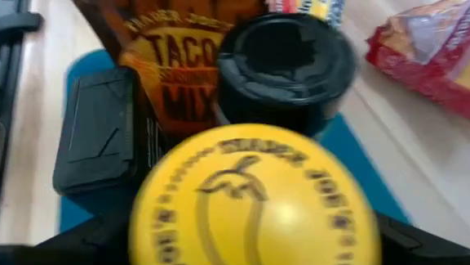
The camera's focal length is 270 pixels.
If the black-lidded jar were slid straight toward the brown taco seasoning packet at 160,35, would it move right or left across the image?
=> left
With the gripper at the image centre, which of its sides is more likely to bump the brown taco seasoning packet at 160,35, right or left?
=> left
Viewing this photo on a small screen that starts at the top and scrolls down, which of the brown taco seasoning packet at 160,35 or the round yellow lid comes into view first?
=> the brown taco seasoning packet
In a nearest-first ordering of the black-lidded jar and the round yellow lid by distance from the camera, would placing the round yellow lid first be correct or wrong?
=> correct
